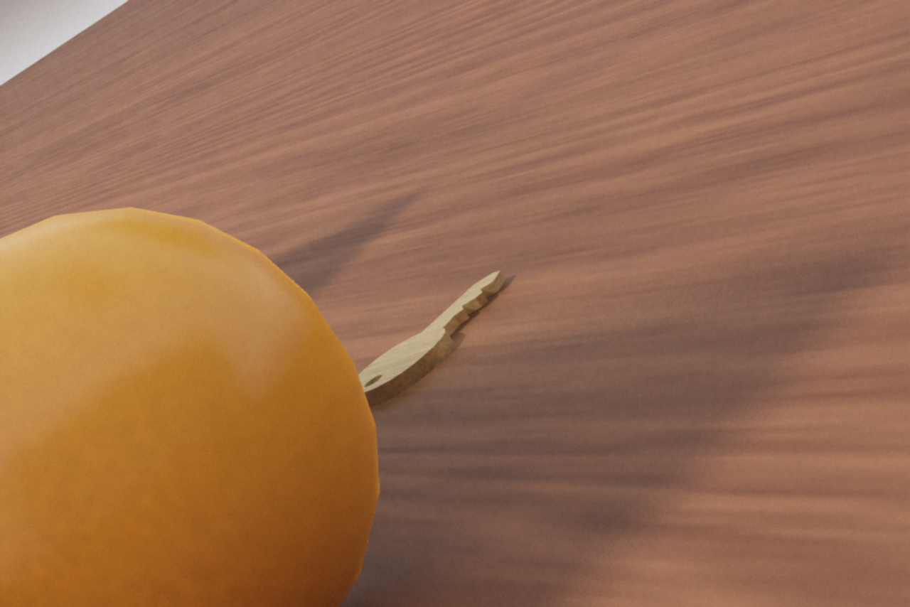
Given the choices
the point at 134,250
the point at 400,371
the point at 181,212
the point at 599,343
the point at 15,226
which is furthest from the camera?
the point at 15,226

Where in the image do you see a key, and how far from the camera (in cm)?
[424,346], 41.8 cm

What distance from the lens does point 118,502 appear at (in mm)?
269

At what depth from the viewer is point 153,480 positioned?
27.1cm

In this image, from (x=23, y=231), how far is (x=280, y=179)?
1.569 feet

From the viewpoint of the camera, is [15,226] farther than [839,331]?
Yes

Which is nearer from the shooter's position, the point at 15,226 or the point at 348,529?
the point at 348,529

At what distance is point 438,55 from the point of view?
2.721ft

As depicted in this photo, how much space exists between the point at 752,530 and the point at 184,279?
7.9 centimetres

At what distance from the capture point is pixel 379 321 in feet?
1.562

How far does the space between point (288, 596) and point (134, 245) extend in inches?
1.94

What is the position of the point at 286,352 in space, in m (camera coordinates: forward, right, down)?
(0.287, -0.022, 0.006)

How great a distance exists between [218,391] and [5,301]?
0.097ft

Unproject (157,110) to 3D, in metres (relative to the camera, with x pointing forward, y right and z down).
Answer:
(1.430, -0.190, -0.124)

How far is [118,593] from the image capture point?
27.1 cm

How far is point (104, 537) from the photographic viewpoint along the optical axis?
0.270 m

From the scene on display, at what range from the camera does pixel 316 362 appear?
29.2cm

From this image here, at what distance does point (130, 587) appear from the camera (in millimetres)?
271
